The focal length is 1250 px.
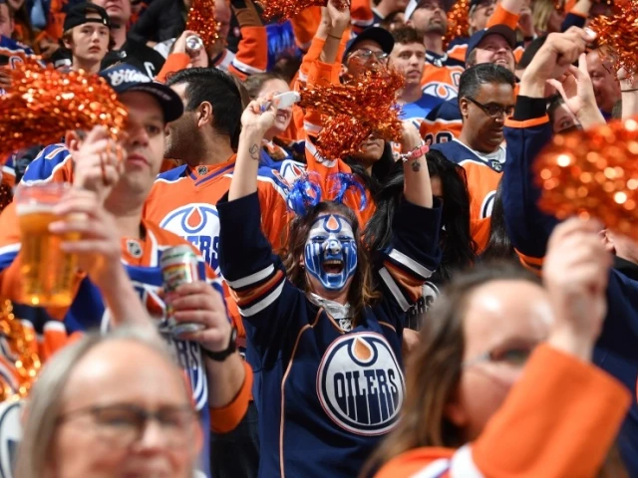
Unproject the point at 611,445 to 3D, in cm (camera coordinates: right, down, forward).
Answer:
(55, 39, 233)

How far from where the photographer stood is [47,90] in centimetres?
293

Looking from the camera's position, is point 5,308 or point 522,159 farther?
point 522,159

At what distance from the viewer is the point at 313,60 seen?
6344 mm

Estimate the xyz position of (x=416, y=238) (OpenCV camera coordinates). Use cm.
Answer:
(35, 0, 454)

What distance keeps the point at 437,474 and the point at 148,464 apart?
47cm

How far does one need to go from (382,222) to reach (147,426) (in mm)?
3031

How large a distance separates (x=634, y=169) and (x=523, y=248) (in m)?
1.53

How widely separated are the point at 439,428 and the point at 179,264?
890 millimetres

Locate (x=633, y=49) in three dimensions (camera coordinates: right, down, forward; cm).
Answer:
(107, -65, 425)

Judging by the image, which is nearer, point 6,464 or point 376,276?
point 6,464

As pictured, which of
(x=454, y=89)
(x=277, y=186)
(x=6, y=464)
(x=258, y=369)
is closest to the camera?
(x=6, y=464)

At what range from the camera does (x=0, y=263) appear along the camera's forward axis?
2.86 metres

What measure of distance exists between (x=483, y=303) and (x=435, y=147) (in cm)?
392

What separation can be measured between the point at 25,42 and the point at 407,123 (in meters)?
4.49

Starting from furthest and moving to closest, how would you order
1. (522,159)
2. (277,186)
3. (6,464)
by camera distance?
(277,186) → (522,159) → (6,464)

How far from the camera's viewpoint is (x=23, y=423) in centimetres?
226

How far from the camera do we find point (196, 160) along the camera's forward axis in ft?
17.5

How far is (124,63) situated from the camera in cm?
625

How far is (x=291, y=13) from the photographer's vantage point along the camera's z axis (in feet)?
19.8

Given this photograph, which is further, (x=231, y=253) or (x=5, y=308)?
(x=231, y=253)

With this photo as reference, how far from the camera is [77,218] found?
2.50 m

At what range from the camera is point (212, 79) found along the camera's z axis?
18.0 feet
